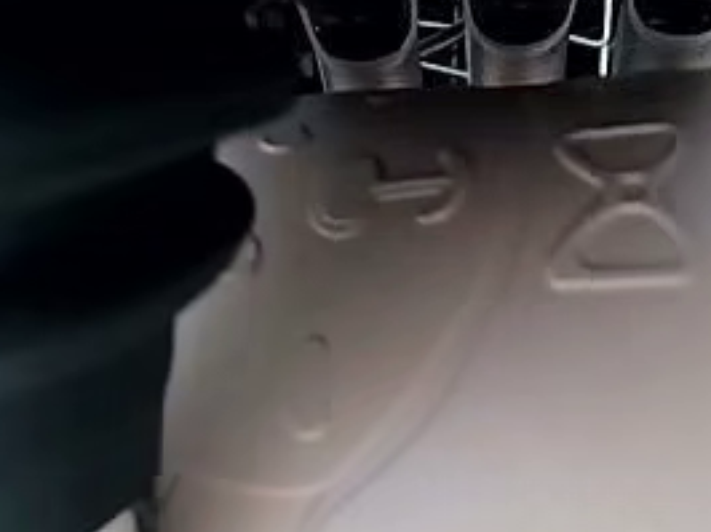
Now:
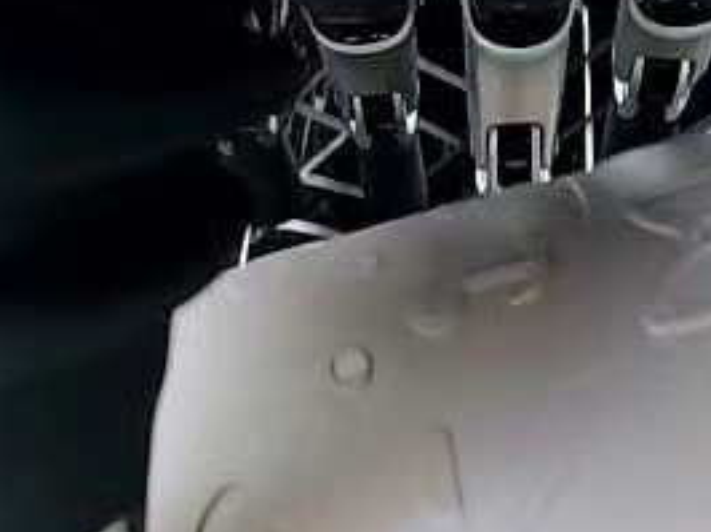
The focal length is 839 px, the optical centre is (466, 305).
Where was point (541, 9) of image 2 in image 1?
on the gripper
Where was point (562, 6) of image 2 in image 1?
on the gripper
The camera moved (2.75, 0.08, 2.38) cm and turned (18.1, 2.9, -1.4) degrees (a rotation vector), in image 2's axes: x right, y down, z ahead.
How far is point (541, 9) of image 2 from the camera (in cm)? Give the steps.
Same point in image 1: it moves with the camera, so can't triangulate
Depth by eye ≈ 11.5 cm
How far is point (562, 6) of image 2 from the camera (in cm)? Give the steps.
Same point in image 1: it moves with the camera, so can't triangulate
Depth by eye ≈ 11.6 cm
